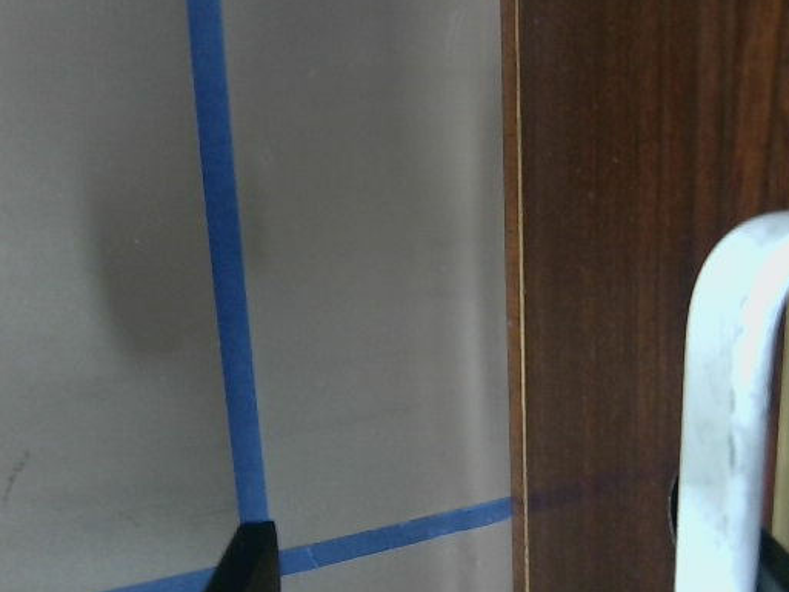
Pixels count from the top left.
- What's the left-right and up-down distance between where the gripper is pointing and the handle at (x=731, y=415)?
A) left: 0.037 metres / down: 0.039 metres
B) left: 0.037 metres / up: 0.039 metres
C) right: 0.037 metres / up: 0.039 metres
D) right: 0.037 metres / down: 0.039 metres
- C)
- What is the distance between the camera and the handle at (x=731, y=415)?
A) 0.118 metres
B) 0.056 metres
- A)
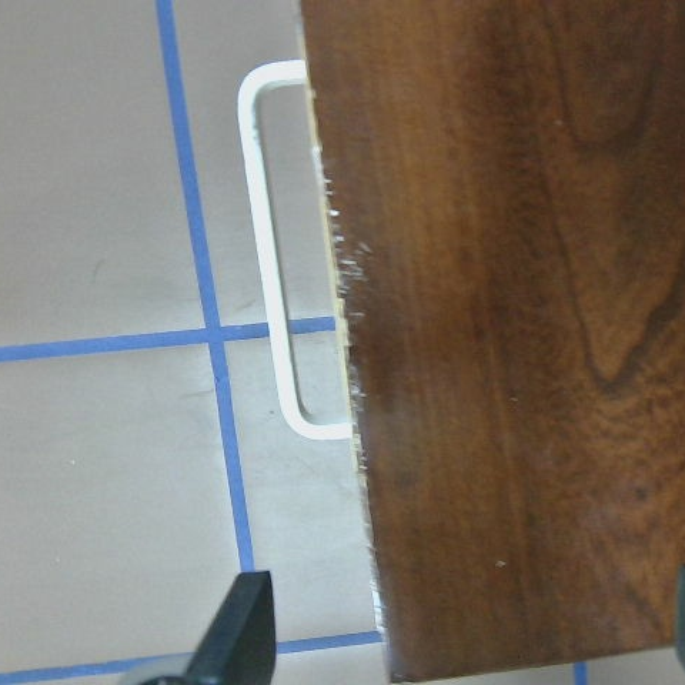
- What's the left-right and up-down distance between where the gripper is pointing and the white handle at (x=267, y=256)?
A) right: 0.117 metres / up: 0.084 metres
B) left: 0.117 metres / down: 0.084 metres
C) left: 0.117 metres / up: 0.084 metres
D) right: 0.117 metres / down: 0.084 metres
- C)
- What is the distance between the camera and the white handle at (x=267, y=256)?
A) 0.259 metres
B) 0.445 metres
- B)
